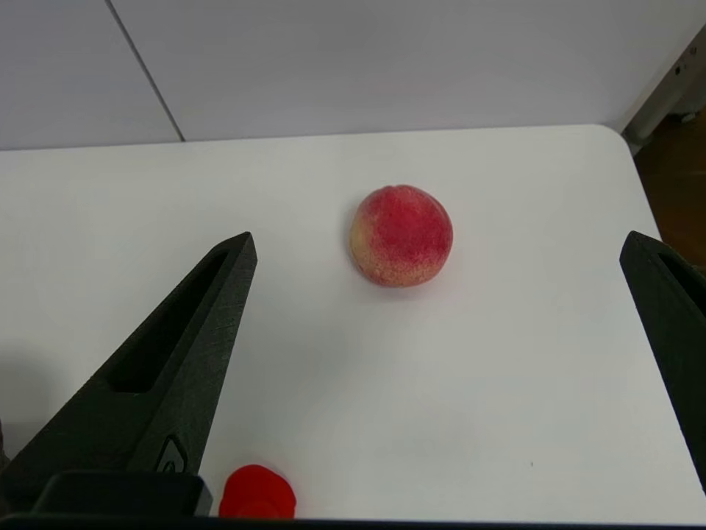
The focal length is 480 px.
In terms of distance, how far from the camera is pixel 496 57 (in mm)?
373

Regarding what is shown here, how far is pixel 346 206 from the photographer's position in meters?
0.413

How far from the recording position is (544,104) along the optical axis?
422mm

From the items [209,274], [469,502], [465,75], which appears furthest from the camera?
[465,75]

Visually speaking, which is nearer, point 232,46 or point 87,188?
point 232,46

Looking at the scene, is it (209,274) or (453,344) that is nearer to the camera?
(209,274)

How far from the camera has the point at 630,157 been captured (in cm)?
43.8

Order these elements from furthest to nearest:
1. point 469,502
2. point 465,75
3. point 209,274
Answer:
point 465,75
point 469,502
point 209,274

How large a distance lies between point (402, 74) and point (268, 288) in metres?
0.202

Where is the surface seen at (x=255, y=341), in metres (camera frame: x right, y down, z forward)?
(-0.071, 0.057, 0.361)

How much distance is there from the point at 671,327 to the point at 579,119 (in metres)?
0.408

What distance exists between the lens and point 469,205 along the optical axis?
1.357 ft

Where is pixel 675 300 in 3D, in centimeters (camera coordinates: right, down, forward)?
(6.7, 0.7, 9.3)

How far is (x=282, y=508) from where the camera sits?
29.4 centimetres

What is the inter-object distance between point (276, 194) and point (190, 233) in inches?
3.01

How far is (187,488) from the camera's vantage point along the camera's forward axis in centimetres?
6.2

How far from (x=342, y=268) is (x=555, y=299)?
0.174m

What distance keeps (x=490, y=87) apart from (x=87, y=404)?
1.318 ft

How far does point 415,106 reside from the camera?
0.420 metres

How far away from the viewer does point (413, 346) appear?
358 mm

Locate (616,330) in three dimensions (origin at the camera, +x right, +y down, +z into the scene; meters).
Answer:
(0.209, 0.052, 0.360)

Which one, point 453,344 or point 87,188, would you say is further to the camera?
point 87,188

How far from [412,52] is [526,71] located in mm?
100
